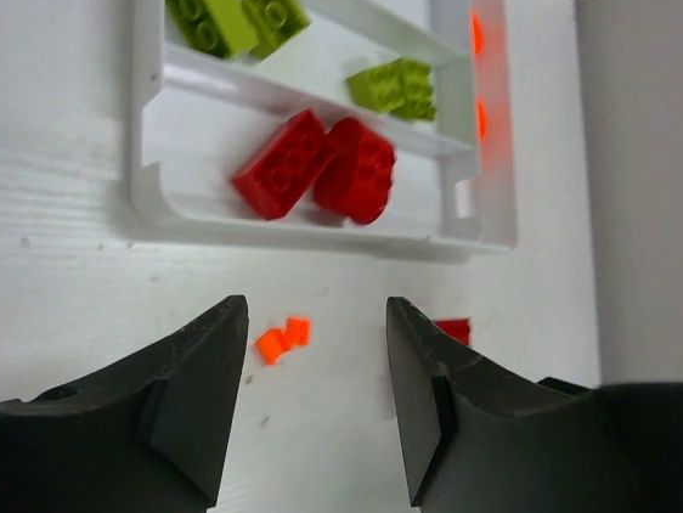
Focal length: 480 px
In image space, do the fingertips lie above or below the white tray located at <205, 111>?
Below.

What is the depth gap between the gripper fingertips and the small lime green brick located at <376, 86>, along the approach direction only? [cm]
21.6 cm.

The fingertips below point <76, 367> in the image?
No.

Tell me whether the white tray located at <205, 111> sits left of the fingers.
Yes.

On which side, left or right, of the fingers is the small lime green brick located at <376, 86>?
Right.

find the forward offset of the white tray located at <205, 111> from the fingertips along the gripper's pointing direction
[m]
0.142 m.

